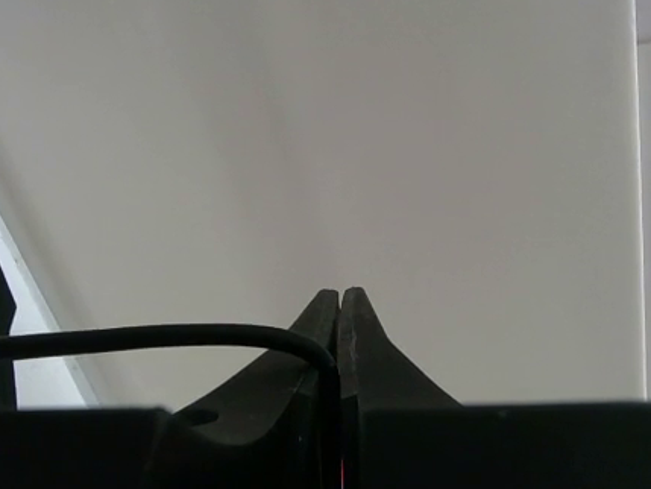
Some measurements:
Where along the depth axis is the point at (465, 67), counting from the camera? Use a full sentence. The point at (465, 67) has a depth from the camera of 42.0 cm.
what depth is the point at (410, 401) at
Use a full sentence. The photo places the point at (410, 401) at a depth of 7.9 cm.
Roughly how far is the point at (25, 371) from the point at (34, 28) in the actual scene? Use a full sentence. The straight-line distance between the point at (25, 371) and the point at (34, 28) is 30.6 cm.
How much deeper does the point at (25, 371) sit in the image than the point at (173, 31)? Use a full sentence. With the point at (173, 31) set to zero depth, the point at (25, 371) sits at 11.8 cm.
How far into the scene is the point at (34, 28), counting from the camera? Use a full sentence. Seen from the camera, the point at (34, 28) lies at a depth of 47.9 cm.
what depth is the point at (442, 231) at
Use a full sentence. The z-distance from the camera to the point at (442, 231) is 49.1 cm.
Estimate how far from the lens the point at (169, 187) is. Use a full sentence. Along the camera's viewing axis, the point at (169, 187) is 52.8 cm out.
